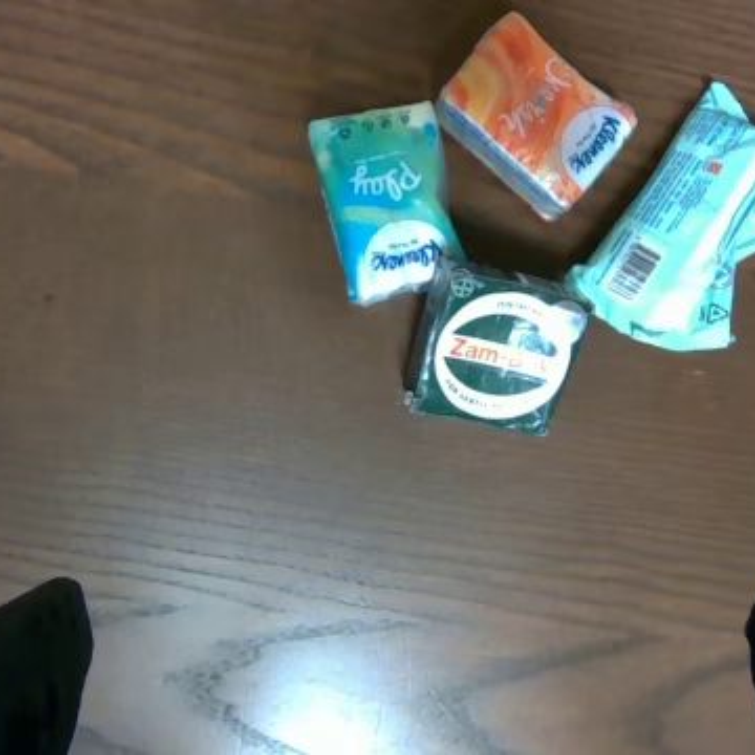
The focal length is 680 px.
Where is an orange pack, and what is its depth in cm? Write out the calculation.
Pixel: (544, 126)
Endpoints: (468, 62), (599, 172)
Apparent size = sqrt((599 - 468)^2 + (172 - 62)^2) = 171 px
Actual size: about 7.2 cm
Depth = focal length * actual size / apparent size = 680 * 7.2 / 171 = 28.6 cm
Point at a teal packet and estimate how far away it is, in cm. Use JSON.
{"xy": [739, 187], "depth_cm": 28.9}
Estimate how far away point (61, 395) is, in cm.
29.0
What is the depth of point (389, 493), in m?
0.309
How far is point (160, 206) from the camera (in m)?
0.295
